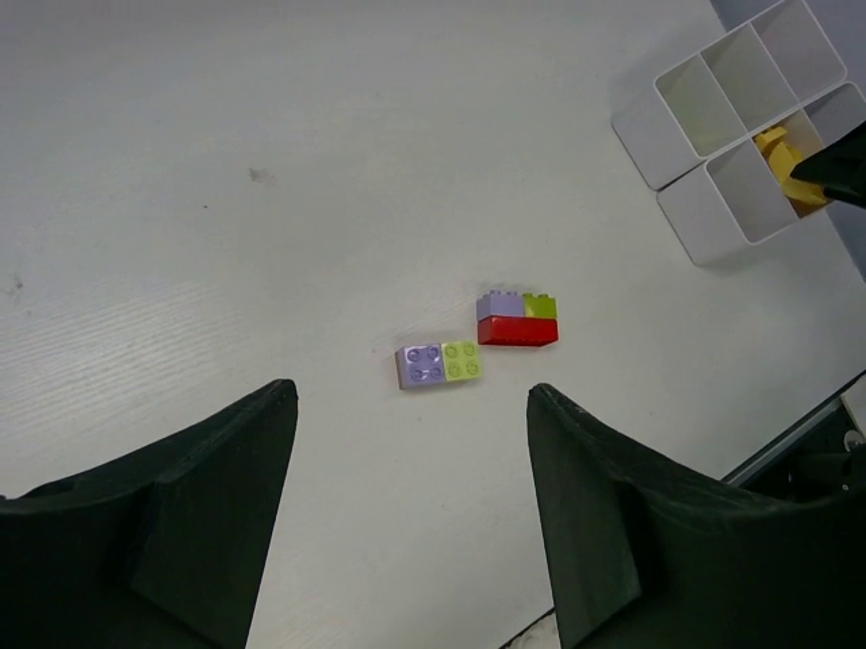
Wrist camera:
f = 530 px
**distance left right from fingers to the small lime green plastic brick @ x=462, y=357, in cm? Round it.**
3 centimeters right.

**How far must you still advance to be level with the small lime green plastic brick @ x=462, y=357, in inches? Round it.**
Approx. 7 inches.

